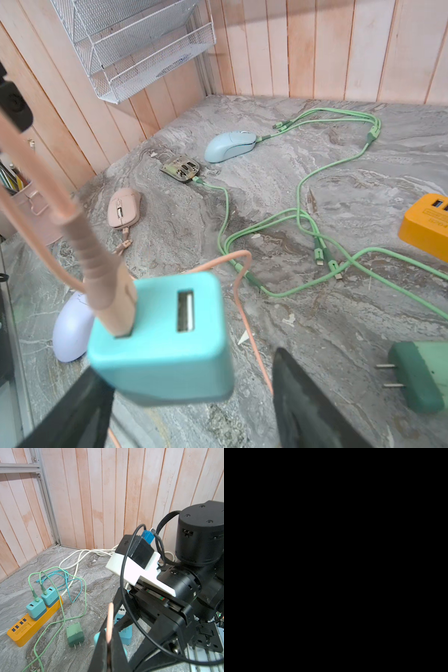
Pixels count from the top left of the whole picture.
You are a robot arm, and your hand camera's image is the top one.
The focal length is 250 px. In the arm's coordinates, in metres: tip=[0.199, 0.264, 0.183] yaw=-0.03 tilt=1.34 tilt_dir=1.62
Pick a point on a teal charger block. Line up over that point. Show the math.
Teal charger block: pixel (160, 341)
Spot straight below the gripper: (196, 363)
Error right in the image: about 0.000 m
Error up in the image: about -0.007 m (measured parallel to the ground, though from here the point appears above the landing spot)
Image right, in the arm's axes = (cos(yaw), sin(yaw)) = (cos(-0.03), sin(-0.03)) = (1.000, -0.030)
Image up, in the arm's axes = (-sin(yaw), cos(yaw)) = (0.030, 1.000)
Move = error right * image right + error up * image up = 0.000 * (1.000, -0.030) + (-0.007) * (0.030, 1.000) = (0.000, -0.007) m
Goal = tip + move = (0.199, 0.264) + (0.000, -0.007) = (0.199, 0.257) m
Distance to move = sqrt(0.000^2 + (-0.007)^2) = 0.007 m
Lined up before moving (within 0.02 m)? 0.007 < 0.02, so yes
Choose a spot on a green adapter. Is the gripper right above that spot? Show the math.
Green adapter: pixel (440, 378)
Spot straight below the gripper: (196, 363)
Error right in the image: about 0.135 m
Error up in the image: about 0.031 m (measured parallel to the ground, though from here the point appears below the landing spot)
Image right, in the arm's axes = (cos(yaw), sin(yaw)) = (cos(-0.03), sin(-0.03)) = (1.000, -0.030)
Image up, in the arm's axes = (-sin(yaw), cos(yaw)) = (0.030, 1.000)
Move = error right * image right + error up * image up = 0.135 * (1.000, -0.030) + 0.031 * (0.030, 1.000) = (0.136, 0.027) m
Goal = tip + move = (0.199, 0.264) + (0.136, 0.027) = (0.335, 0.291) m
Distance to move = sqrt(0.136^2 + 0.027^2) = 0.139 m
Lined up (within 0.02 m)? 0.139 >= 0.02, so no
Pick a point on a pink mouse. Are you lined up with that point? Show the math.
Pink mouse: pixel (123, 208)
Spot straight below the gripper: (196, 363)
Error right in the image: about -0.191 m
Error up in the image: about 0.331 m
Image right, in the arm's axes = (cos(yaw), sin(yaw)) = (cos(-0.03), sin(-0.03)) = (1.000, -0.030)
Image up, in the arm's axes = (-sin(yaw), cos(yaw)) = (0.030, 1.000)
Move = error right * image right + error up * image up = -0.191 * (1.000, -0.030) + 0.331 * (0.030, 1.000) = (-0.181, 0.337) m
Goal = tip + move = (0.199, 0.264) + (-0.181, 0.337) = (0.018, 0.601) m
Distance to move = sqrt((-0.181)^2 + 0.337^2) = 0.383 m
Lined up (within 0.02 m)? 0.383 >= 0.02, so no
